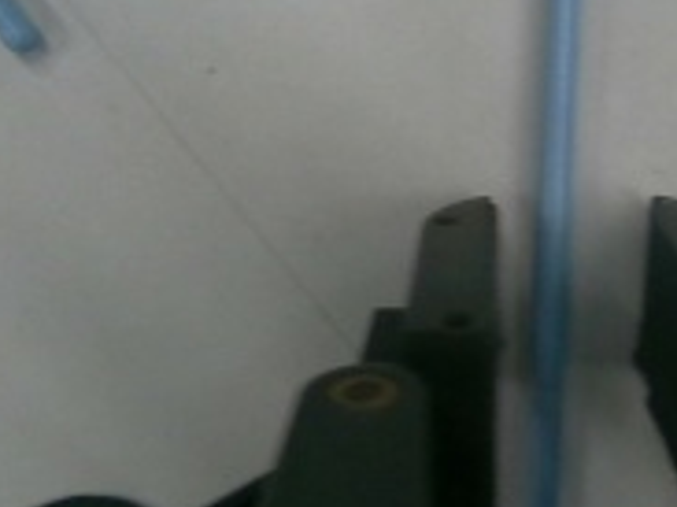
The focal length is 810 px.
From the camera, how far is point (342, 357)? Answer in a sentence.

Point (342, 357) lies at roughly 11.4 cm from the camera.

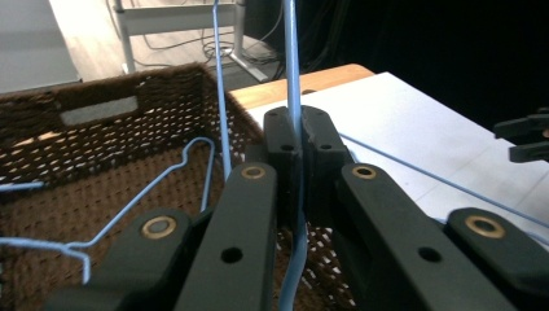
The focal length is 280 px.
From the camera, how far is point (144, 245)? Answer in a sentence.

Point (144, 245) lies at roughly 5.8 cm from the camera.

